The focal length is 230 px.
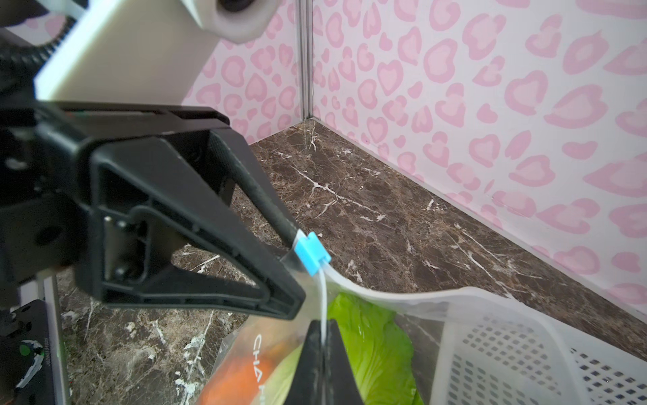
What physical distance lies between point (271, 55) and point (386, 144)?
40.8 centimetres

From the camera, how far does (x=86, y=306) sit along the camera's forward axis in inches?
14.76

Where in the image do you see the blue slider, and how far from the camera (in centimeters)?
(312, 253), 10.8 centimeters

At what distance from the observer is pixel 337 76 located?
67.2 cm

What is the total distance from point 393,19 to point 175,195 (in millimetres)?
591

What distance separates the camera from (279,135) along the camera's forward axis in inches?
28.04

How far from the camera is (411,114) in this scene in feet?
1.81

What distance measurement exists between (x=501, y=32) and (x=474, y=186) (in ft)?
0.90

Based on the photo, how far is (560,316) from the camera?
377 mm

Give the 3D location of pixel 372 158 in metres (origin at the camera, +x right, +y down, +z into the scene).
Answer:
(0.145, -0.116, 0.645)

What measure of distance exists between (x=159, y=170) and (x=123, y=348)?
0.41 metres

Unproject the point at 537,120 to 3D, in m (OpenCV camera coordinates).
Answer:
(0.371, -0.132, 0.391)

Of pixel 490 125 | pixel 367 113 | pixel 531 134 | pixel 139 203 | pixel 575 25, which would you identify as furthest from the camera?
pixel 367 113

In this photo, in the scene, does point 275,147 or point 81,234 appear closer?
point 81,234

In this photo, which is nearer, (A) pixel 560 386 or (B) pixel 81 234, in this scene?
(B) pixel 81 234

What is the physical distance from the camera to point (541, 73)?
1.190 feet

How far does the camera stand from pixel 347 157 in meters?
0.65

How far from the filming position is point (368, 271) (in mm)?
422
